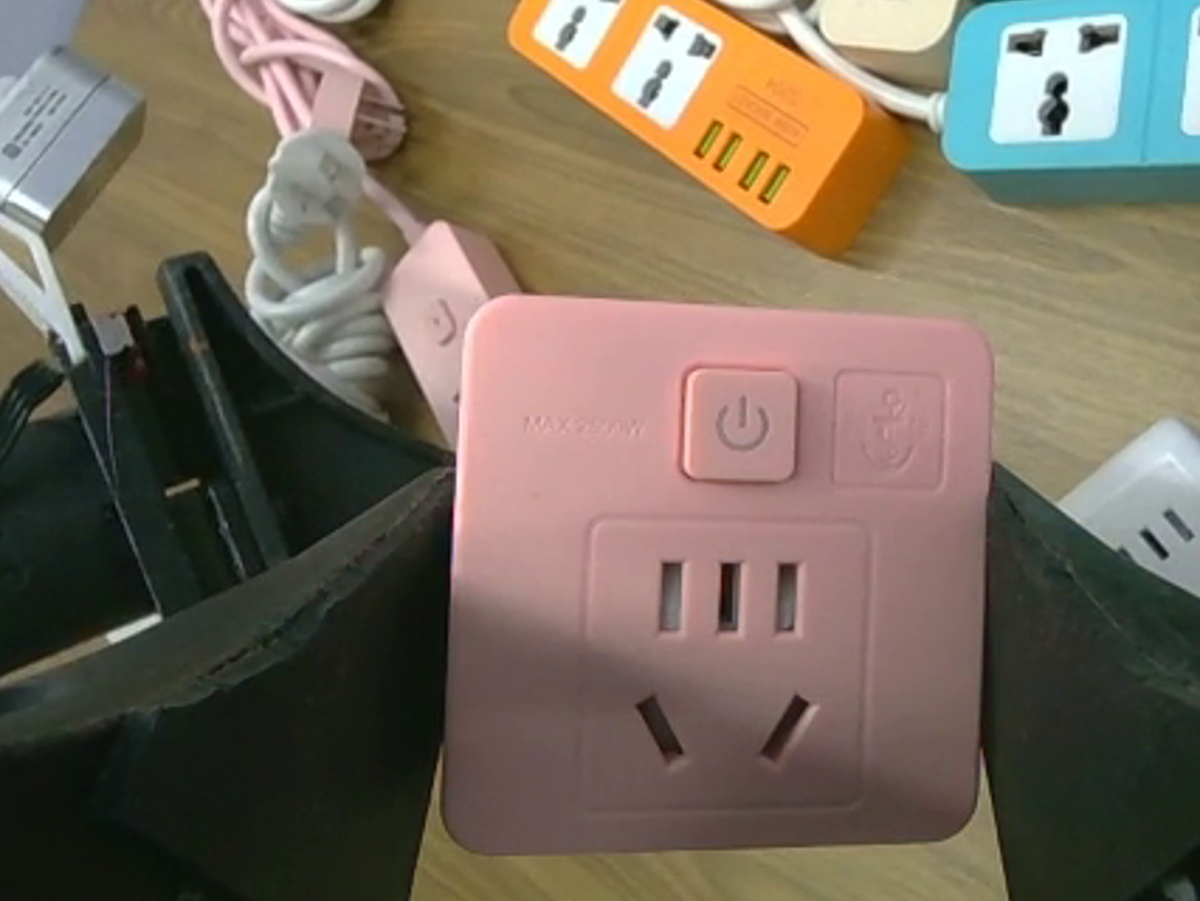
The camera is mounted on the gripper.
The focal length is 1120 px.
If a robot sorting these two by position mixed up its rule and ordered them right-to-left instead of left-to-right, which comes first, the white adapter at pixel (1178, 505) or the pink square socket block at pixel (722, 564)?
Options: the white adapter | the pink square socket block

the white adapter

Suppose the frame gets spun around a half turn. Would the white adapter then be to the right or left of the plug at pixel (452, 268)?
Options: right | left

left

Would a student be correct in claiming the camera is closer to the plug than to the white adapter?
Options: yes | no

no

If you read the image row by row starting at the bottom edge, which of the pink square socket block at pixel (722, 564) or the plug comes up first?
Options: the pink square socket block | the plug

the pink square socket block

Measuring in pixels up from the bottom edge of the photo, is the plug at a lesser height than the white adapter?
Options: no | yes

no

